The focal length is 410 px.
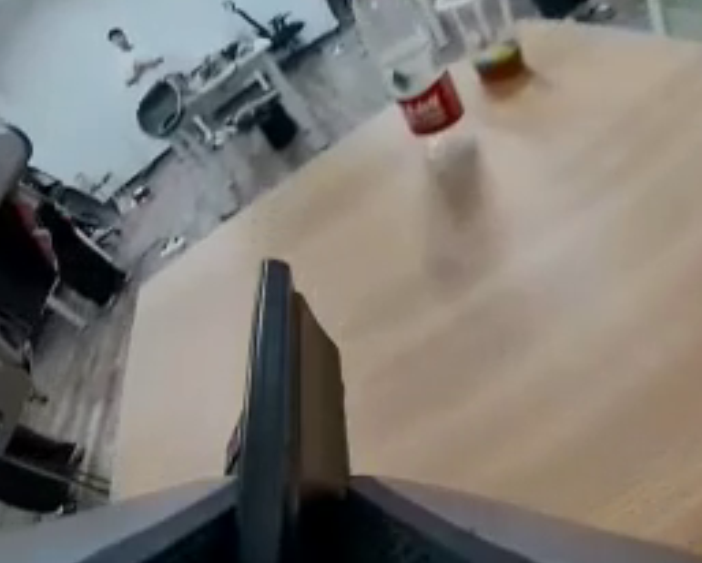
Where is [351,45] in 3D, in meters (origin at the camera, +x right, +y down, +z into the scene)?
(0.039, -2.476, 3.987)

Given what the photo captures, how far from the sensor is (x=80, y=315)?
296.7 centimetres

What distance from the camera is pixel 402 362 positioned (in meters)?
0.297

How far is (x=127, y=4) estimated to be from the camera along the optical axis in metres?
3.546

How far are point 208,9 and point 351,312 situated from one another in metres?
4.878

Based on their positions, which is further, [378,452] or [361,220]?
[361,220]

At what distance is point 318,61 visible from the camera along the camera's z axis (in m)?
4.120

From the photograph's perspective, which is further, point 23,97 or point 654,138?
point 23,97

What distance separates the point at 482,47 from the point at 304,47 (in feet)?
15.310

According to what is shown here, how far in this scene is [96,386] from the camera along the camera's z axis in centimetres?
213.7

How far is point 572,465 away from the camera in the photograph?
19.8 centimetres

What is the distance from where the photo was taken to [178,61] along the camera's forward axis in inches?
156.43

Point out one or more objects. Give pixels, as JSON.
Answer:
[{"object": "water bottle", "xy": [424, 77]}]

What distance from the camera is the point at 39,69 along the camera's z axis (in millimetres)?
3444

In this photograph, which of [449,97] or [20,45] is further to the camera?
[20,45]

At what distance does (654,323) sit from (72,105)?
513.0cm

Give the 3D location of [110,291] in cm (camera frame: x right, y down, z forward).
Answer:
(-187.5, 8.1, 291.0)

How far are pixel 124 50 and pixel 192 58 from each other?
2.498 feet
